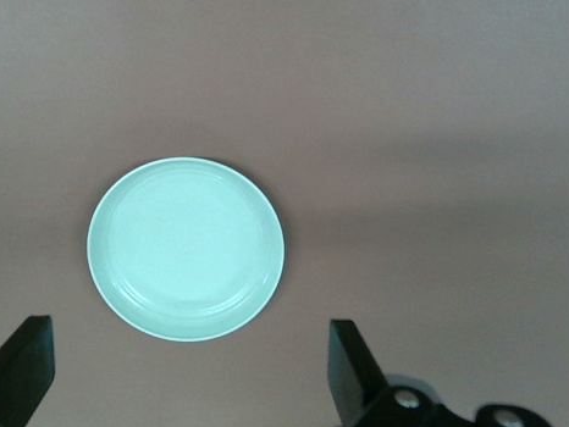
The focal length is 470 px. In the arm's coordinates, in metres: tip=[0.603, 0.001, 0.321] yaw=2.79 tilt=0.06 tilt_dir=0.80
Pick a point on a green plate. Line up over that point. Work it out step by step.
Green plate: pixel (187, 248)
Where the gripper would land: (220, 166)
Offset right in the picture ≈ -0.036 m
Offset up in the picture ≈ -0.091 m
Picture right, in the arm's axes = (cos(yaw), sin(yaw)) = (cos(2.79), sin(2.79)) = (-0.939, 0.344)
Picture up, in the arm's axes = (-sin(yaw), cos(yaw)) = (-0.344, -0.939)
Move = offset right * picture right + offset up * picture up = -0.036 * (-0.939, 0.344) + (-0.091) * (-0.344, -0.939) = (0.065, 0.073) m
New position = tip + move = (0.603, 0.001) + (0.065, 0.073) = (0.668, 0.074) m
Distance to move = sqrt(0.065^2 + 0.073^2) = 0.098 m
Lined up before moving (within 0.02 m)? 0.098 >= 0.02, so no
